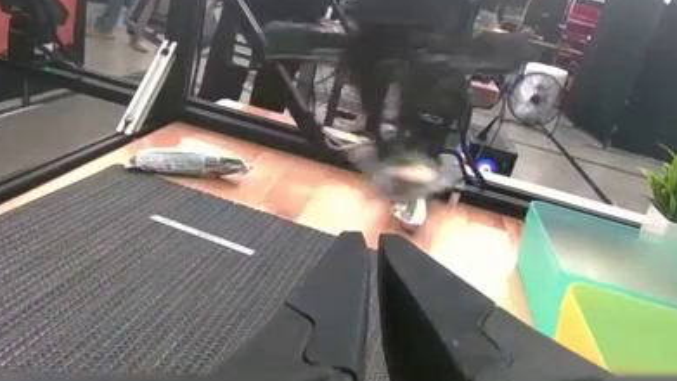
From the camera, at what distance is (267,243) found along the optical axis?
509 millimetres

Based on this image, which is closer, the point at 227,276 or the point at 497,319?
the point at 497,319

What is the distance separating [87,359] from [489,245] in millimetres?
445

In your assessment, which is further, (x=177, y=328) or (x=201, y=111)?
(x=201, y=111)

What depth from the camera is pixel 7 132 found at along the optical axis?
250.0 centimetres

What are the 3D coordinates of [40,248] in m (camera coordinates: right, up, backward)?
(-0.224, -0.044, -0.416)

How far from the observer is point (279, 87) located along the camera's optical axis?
752mm

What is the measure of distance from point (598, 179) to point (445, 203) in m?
3.55

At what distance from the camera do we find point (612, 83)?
15.426 feet

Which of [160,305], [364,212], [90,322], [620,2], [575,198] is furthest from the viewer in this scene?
[620,2]

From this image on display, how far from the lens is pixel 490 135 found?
9.412 feet

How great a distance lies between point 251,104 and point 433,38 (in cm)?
48.7

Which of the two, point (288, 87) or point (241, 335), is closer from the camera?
point (241, 335)

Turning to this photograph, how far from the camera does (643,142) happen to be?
4.73 metres

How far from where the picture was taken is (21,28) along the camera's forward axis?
776mm

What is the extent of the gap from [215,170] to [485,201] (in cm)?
35.4

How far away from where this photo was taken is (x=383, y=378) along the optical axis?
0.38m

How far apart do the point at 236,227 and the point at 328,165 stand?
253mm

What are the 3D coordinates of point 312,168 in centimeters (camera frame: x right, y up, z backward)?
(-3.4, 2.9, -73.3)

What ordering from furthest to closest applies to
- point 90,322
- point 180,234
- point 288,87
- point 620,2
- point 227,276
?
point 620,2, point 288,87, point 180,234, point 227,276, point 90,322

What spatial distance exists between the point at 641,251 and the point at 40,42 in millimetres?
830

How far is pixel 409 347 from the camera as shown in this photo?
8.6 centimetres

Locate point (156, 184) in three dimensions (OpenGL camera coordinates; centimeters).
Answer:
(-18.6, 0.6, -57.1)
